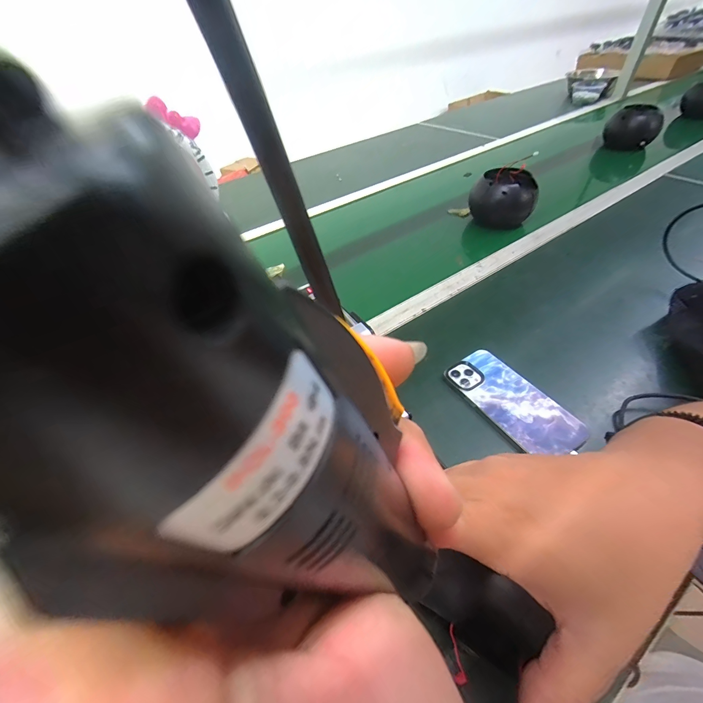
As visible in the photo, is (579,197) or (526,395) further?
(579,197)

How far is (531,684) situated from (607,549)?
81 mm

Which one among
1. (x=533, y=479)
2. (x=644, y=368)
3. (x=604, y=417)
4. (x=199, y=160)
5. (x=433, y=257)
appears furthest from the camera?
(x=433, y=257)

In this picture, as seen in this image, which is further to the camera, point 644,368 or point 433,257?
point 433,257

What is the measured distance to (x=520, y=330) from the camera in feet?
1.643

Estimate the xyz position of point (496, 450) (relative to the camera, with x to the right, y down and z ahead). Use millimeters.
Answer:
(162, 110, 370)

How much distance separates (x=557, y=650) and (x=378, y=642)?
0.516ft

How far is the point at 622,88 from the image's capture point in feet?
3.798

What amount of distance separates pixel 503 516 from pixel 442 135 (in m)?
1.331

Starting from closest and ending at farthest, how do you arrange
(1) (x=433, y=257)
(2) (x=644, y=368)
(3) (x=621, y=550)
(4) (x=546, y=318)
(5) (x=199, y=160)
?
(3) (x=621, y=550), (2) (x=644, y=368), (4) (x=546, y=318), (5) (x=199, y=160), (1) (x=433, y=257)

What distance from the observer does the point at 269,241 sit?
1.034 m

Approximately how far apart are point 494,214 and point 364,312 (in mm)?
470

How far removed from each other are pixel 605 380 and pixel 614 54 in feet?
4.726

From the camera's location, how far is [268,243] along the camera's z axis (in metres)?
1.037

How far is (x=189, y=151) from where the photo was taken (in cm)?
68.2

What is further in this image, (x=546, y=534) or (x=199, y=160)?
(x=199, y=160)

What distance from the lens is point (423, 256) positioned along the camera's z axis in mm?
872

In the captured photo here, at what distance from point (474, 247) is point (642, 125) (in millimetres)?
527

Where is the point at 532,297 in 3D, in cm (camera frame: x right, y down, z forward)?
(29.4, -8.8, 53.7)

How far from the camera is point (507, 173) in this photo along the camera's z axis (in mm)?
679

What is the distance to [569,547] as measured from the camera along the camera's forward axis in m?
0.150

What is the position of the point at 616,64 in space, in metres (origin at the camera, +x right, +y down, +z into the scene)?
(0.923, -1.000, 1.152)

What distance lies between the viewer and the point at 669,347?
0.422m
